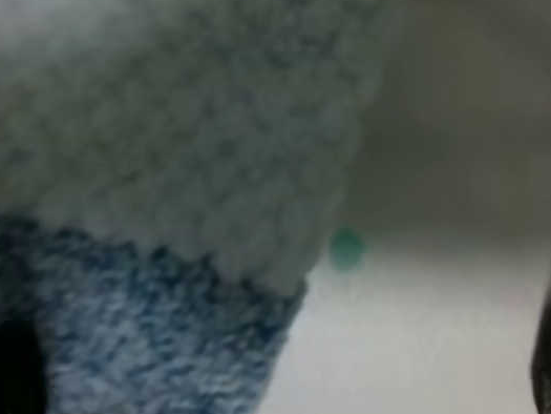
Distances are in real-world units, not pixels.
est. distance the spot at pixel [315, 218] to the spot at pixel [89, 354]: 5.0 centimetres
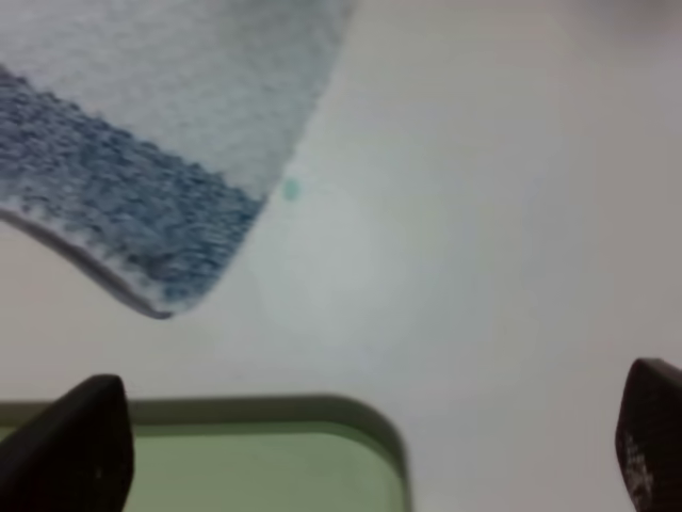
est. distance the spot at pixel [334, 54] to the spot at pixel [375, 364]: 12.2 centimetres
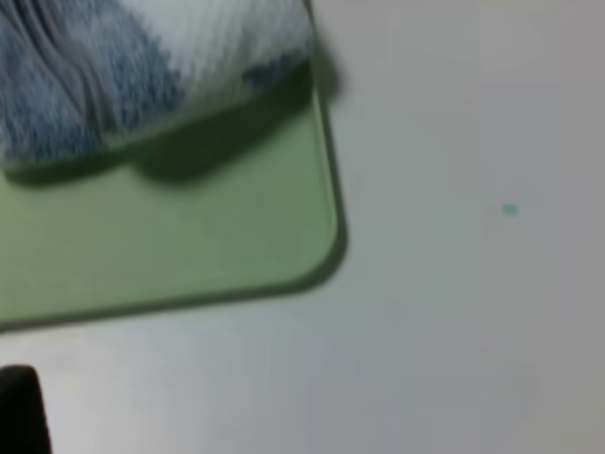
est. distance the spot at pixel [214, 130] to the spot at pixel [541, 259]: 19.4 centimetres
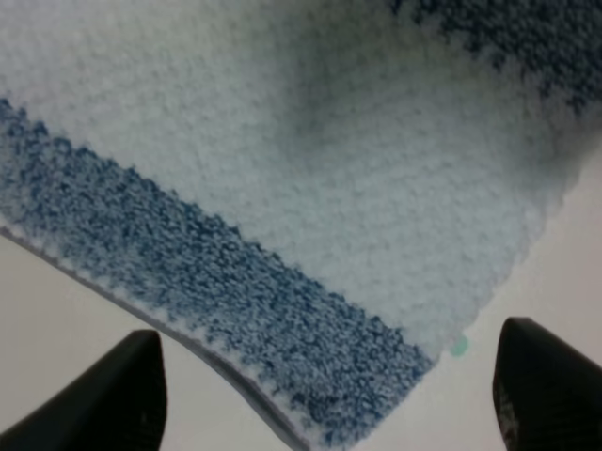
est. distance the spot at pixel [530, 197] to the spot at pixel [466, 154]: 2.5 centimetres
